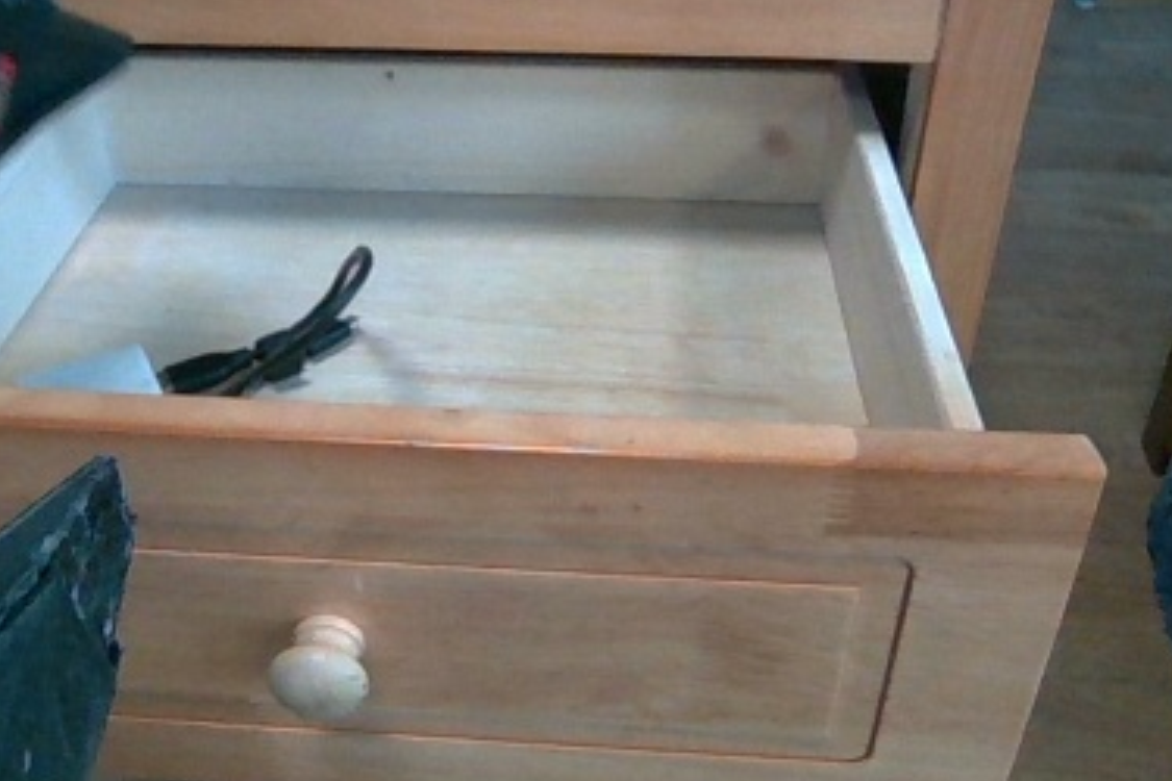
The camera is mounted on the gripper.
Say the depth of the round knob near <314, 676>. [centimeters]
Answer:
~31.3 cm.
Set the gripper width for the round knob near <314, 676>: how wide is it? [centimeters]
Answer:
~2.4 cm.
